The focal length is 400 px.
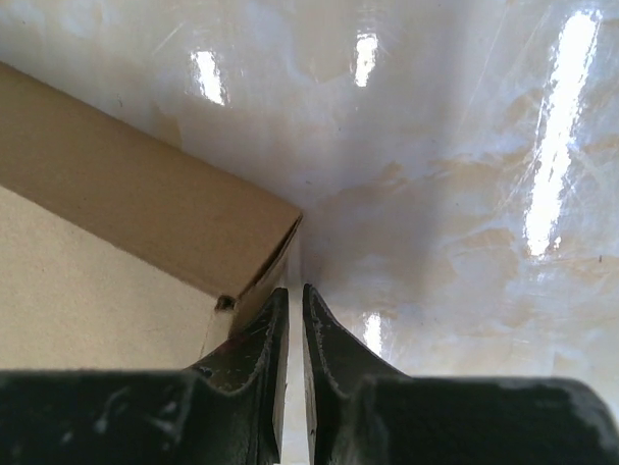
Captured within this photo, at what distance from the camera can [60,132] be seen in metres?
0.121

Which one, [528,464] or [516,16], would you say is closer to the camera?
[528,464]

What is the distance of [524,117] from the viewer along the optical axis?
0.336 feet

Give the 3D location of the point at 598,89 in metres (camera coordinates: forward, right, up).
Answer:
(0.095, 0.068, 0.034)

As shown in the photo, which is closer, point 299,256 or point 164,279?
point 164,279

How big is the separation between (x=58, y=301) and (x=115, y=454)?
9.7 centimetres

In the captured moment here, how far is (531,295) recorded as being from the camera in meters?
0.124

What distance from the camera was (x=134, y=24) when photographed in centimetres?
12.2

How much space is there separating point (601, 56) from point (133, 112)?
0.444 feet

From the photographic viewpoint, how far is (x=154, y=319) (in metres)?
0.102

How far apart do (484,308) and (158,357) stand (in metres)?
0.103

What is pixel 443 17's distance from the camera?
98mm

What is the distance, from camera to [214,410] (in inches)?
1.59

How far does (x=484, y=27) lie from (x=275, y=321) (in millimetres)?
90

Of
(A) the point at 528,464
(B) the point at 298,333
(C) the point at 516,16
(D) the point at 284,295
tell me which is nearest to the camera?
(A) the point at 528,464

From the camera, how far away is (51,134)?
0.389ft

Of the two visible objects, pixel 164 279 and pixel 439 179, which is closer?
pixel 164 279

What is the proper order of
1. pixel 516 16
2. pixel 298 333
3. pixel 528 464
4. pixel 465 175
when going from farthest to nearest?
pixel 298 333, pixel 465 175, pixel 516 16, pixel 528 464

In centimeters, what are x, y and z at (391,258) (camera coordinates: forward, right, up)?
(13.4, 2.7, -0.9)

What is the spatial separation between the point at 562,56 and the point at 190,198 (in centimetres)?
10.2

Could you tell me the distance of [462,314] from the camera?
135mm

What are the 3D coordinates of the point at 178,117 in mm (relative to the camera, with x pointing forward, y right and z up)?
(133, -43, 38)

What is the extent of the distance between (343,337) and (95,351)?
0.242ft
